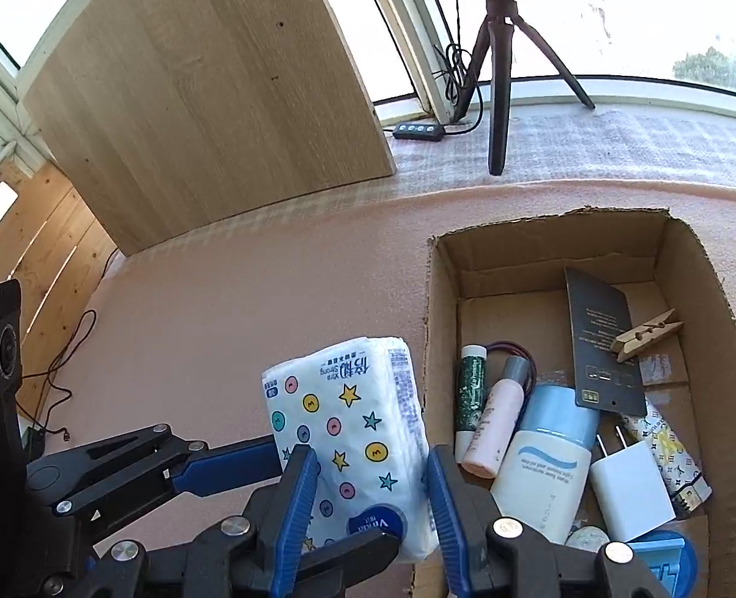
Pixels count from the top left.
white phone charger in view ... Yes
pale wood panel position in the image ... <209, 68>
